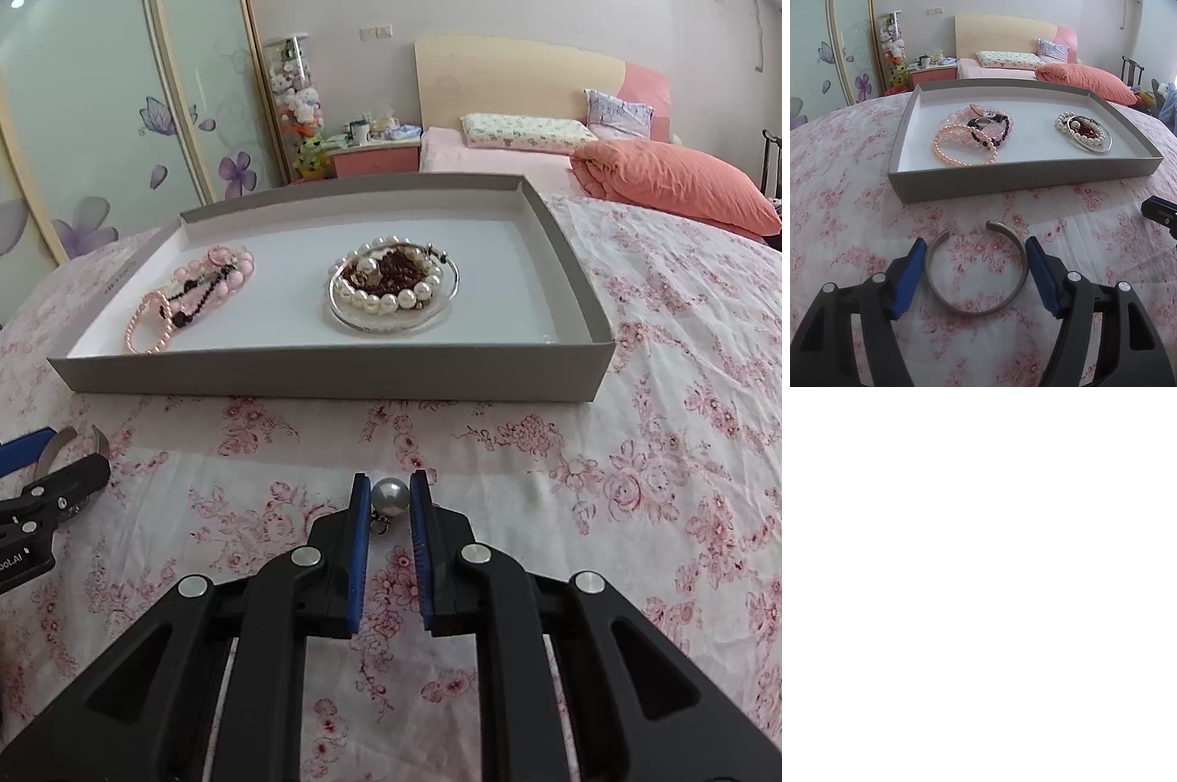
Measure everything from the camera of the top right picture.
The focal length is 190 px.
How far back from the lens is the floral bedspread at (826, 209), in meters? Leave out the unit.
0.135

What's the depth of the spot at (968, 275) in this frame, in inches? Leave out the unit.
4.4

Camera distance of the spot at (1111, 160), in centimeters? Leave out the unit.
14.2

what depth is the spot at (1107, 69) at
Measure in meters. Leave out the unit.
1.877

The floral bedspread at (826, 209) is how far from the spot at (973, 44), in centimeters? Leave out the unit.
214.1

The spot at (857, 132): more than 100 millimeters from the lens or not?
yes

